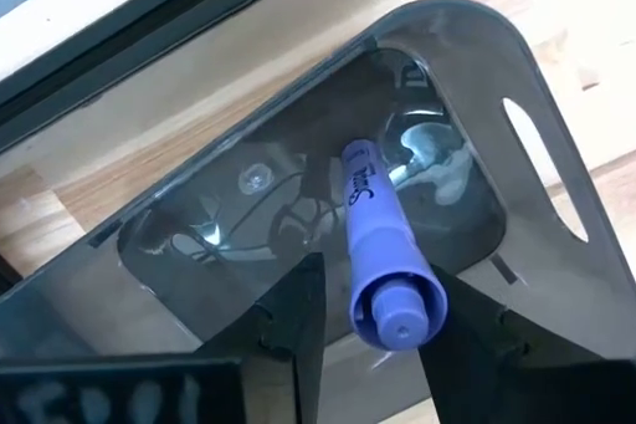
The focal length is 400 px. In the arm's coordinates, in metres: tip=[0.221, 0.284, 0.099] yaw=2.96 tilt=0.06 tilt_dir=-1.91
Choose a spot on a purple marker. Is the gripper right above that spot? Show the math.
Purple marker: pixel (368, 213)
Spot straight below the gripper: (372, 274)
Error right in the image ≈ -0.001 m
Error up in the image ≈ 0.016 m
Image right, in the arm's axes = (cos(yaw), sin(yaw)) = (cos(2.96), sin(2.96)) = (-0.984, 0.181)
Image up, in the arm's axes = (-sin(yaw), cos(yaw)) = (-0.181, -0.984)
Move = error right × image right + error up × image up = -0.001 × (-0.984, 0.181) + 0.016 × (-0.181, -0.984) = (-0.002, -0.016) m
Goal = tip + move = (0.221, 0.284) + (-0.002, -0.016) = (0.219, 0.268) m
Length of the move = √((-0.002)² + (-0.016)²) = 0.016 m
Lined up (within 0.02 m)? 0.016 < 0.02, so yes
